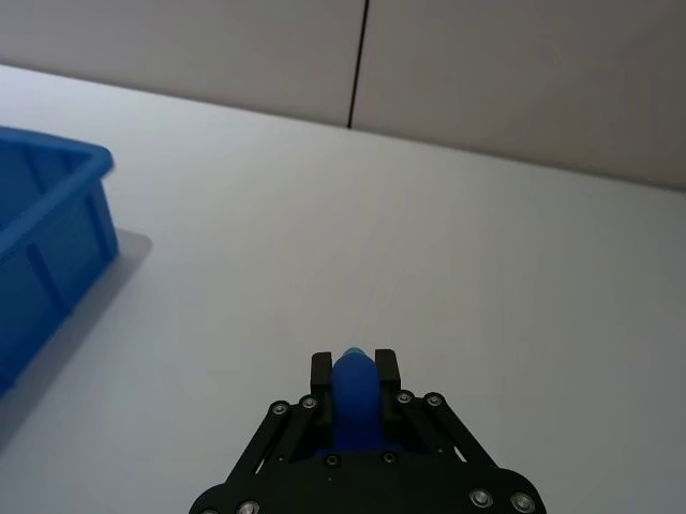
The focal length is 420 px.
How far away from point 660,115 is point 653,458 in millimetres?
348

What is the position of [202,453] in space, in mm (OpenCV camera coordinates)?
(-65, 91, 195)

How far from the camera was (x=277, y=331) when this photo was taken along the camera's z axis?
0.25 metres

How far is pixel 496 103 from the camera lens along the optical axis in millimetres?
431

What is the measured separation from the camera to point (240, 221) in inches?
12.89

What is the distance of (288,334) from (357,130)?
29.5 cm

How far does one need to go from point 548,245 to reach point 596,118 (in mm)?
171

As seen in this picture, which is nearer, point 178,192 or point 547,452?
point 547,452

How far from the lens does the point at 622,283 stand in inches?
13.04

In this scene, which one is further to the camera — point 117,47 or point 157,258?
point 117,47

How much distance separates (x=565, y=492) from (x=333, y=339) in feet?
0.46

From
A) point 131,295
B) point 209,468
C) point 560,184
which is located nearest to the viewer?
point 209,468

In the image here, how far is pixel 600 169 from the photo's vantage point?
459 millimetres

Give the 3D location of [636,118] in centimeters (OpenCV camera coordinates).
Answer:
(29.5, -14.0, 41.9)

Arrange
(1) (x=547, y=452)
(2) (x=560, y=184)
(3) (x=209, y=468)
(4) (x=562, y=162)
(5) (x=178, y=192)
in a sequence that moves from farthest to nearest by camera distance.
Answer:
(4) (x=562, y=162) > (2) (x=560, y=184) > (5) (x=178, y=192) > (1) (x=547, y=452) > (3) (x=209, y=468)

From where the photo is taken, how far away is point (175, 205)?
33.2 cm

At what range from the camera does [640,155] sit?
44.2 centimetres

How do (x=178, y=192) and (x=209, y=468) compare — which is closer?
(x=209, y=468)

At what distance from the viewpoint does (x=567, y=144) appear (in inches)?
17.57

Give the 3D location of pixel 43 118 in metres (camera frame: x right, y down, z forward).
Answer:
(-0.285, -0.134, 0.400)

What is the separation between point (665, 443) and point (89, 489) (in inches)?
11.36

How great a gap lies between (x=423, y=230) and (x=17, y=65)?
49.8cm

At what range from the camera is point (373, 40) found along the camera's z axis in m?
0.41
